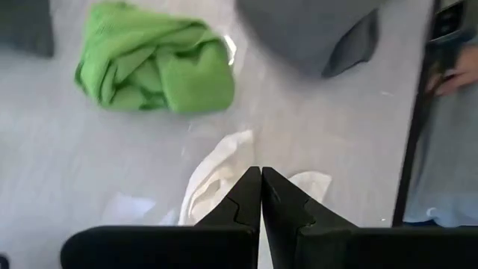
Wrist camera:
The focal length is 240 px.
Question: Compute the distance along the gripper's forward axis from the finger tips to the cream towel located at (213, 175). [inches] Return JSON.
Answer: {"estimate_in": 6.4}

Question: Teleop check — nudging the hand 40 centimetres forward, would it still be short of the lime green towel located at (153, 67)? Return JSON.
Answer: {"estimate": false}

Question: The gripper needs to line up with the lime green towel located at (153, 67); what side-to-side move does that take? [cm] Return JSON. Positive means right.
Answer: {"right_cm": -9.8}

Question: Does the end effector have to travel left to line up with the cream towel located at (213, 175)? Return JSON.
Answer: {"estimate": true}

